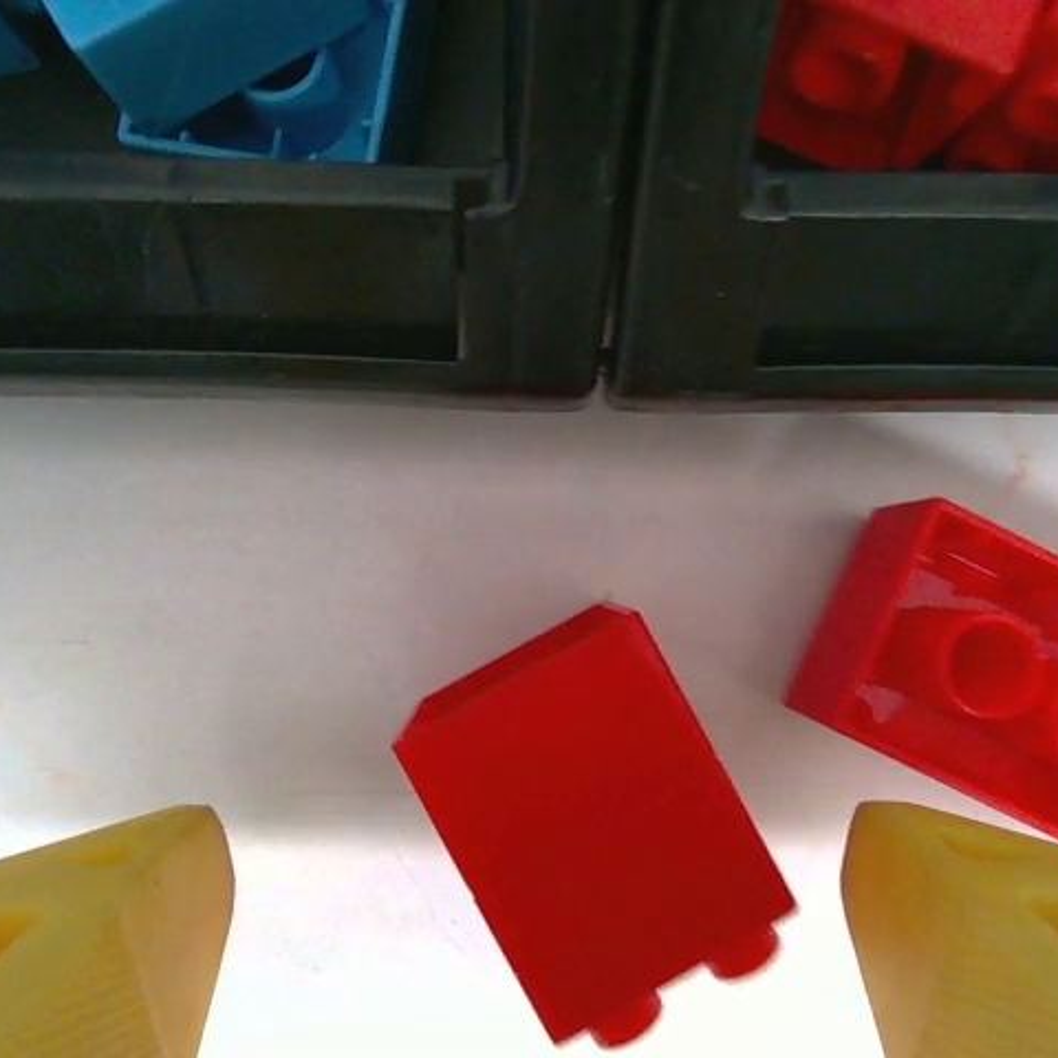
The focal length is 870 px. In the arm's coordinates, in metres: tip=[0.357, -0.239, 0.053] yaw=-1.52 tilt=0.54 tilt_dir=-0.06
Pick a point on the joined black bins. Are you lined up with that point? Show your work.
Joined black bins: pixel (146, 265)
Where the gripper would land: (534, 845)
Gap right in the image ≈ -0.041 m
Gap up in the image ≈ 0.062 m
Image right, in the arm's axes = (cos(yaw), sin(yaw)) = (cos(-1.52), sin(-1.52)) = (0.051, -0.999)
Image up, in the arm's axes = (-sin(yaw), cos(yaw)) = (0.999, 0.051)
Move = gap right × image right + gap up × image up = -0.041 × (0.051, -0.999) + 0.062 × (0.999, 0.051) = (0.060, 0.044) m
Target = tip + move = (0.357, -0.239) + (0.060, 0.044) = (0.417, -0.195) m
Length of the move = √(0.060² + 0.044²) = 0.074 m
Lined up (within 0.02 m)? 0.074 ≥ 0.02, so no
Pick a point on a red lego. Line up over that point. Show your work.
Red lego: pixel (587, 805)
Where the gripper would land: (534, 845)
Gap right in the image ≈ 0.006 m
Gap up in the image ≈ 0.004 m
Image right, in the arm's axes = (cos(yaw), sin(yaw)) = (cos(-1.52), sin(-1.52)) = (0.051, -0.999)
Image up, in the arm's axes = (-sin(yaw), cos(yaw)) = (0.999, 0.051)
Move = gap right × image right + gap up × image up = 0.006 × (0.051, -0.999) + 0.004 × (0.999, 0.051) = (0.004, -0.006) m
Target = tip + move = (0.357, -0.239) + (0.004, -0.006) = (0.361, -0.245) m
Length of the move = √(0.004² + (-0.006)²) = 0.007 m
Lined up to begin with (within 0.02 m)? 0.007 < 0.02, so yes
